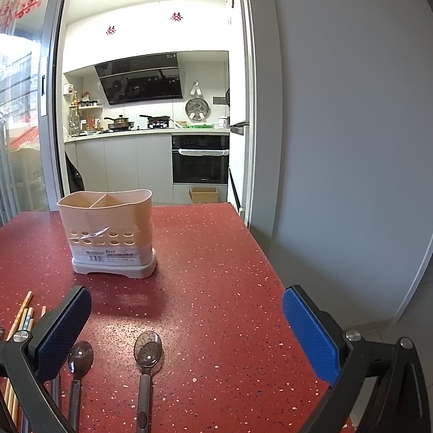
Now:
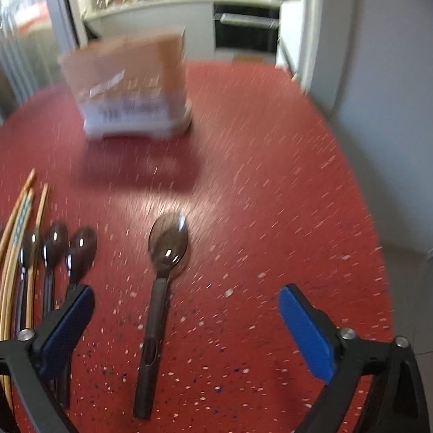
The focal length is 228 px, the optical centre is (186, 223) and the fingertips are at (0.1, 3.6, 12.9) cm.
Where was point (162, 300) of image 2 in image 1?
[147, 387]
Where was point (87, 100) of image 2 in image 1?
[77, 242]
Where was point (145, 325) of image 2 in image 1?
[137, 405]
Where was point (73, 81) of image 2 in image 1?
[67, 225]
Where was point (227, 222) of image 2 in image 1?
[188, 336]
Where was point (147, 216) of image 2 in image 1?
[130, 335]
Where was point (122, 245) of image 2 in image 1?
[113, 354]
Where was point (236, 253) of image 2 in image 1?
[197, 355]
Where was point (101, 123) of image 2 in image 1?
[88, 262]
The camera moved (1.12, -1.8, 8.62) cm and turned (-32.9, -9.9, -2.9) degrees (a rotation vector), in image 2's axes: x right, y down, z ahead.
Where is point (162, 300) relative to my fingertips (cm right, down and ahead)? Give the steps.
Same point in image 1: (147, 387)
Lens distortion: too large to triangulate
Depth by eye: about 15.6 cm
Right of the camera: about -1.7 cm
Down from the camera: about 5.6 cm
Offset = (right, down, depth) - fingertips = (-1.7, 5.6, 15.6) - (0.1, 3.6, 12.9) = (-1.8, 2.0, 2.7) cm
If I closed now, would that point be between the fingertips? no
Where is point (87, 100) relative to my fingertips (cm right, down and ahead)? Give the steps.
Same point in image 1: (77, 242)
Lens distortion: too large to triangulate
Depth by eye: about 24.0 cm
Right of the camera: about -12.7 cm
Down from the camera: about -15.6 cm
Offset = (right, down, depth) - fingertips = (-12.7, -15.6, 24.0) - (0.1, 3.6, 12.9) = (-12.8, -19.2, 11.1) cm
If I closed now, would that point be between the fingertips? no
